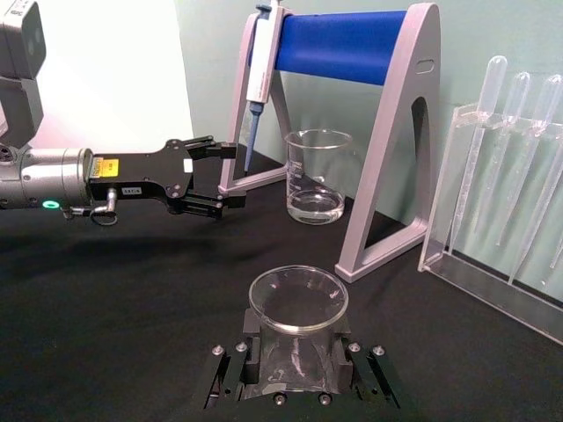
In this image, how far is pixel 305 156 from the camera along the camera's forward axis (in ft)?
1.49

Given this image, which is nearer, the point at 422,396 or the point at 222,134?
the point at 422,396

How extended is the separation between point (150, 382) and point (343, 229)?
0.31m

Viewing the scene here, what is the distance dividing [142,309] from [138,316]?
0.036 feet

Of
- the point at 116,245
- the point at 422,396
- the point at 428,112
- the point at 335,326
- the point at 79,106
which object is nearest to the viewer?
the point at 335,326

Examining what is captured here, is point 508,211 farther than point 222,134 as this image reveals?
No

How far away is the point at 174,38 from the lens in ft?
3.04

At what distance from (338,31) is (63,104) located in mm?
778

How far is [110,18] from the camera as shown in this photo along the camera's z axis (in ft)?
2.74

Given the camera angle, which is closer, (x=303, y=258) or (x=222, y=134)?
(x=303, y=258)

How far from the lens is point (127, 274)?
402mm

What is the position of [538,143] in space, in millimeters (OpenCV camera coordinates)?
(248, -65, 328)

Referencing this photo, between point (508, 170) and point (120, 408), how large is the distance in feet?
1.37

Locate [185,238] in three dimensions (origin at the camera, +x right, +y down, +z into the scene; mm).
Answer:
(-127, 37, 467)

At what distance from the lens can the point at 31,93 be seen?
0.26 metres

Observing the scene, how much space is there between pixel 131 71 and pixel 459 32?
816 mm

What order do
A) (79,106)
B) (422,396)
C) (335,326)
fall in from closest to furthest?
1. (335,326)
2. (422,396)
3. (79,106)

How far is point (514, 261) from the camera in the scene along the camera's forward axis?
0.38 meters

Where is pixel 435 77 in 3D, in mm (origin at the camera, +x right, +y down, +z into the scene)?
(154, -132, 339)

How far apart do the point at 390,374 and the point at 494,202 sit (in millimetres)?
329

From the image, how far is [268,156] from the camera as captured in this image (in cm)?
75.1

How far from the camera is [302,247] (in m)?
0.45

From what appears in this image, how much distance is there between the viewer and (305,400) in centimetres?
10.0
